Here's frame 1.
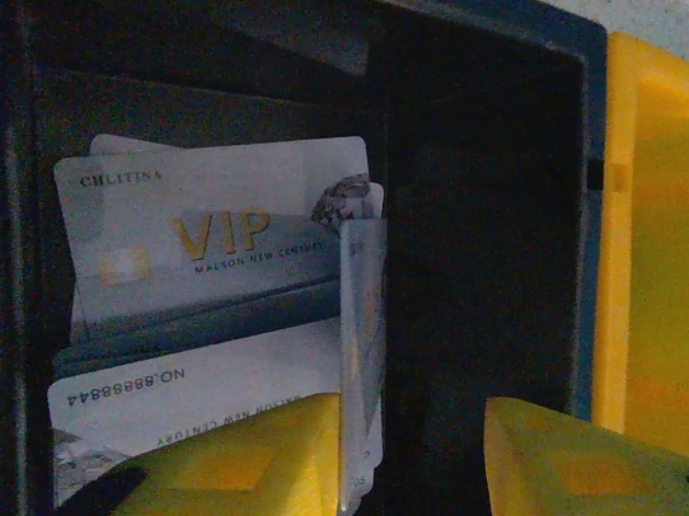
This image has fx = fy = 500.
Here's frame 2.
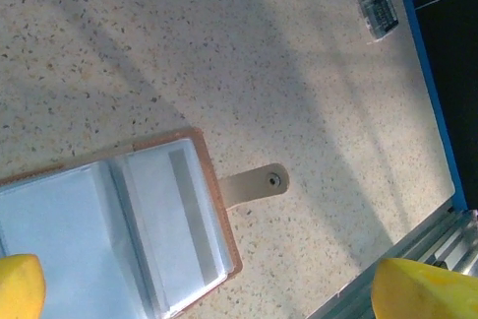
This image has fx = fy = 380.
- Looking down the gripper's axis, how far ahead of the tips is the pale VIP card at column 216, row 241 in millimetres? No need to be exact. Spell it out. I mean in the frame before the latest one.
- fifty millimetres
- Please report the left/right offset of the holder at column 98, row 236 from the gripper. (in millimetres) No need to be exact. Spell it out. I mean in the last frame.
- fifty-six millimetres to the left
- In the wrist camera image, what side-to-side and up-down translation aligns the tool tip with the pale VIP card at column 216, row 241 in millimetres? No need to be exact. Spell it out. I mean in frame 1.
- fifty-three millimetres to the left, then twelve millimetres up
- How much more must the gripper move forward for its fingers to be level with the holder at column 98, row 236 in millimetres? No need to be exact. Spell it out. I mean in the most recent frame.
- eighty-four millimetres
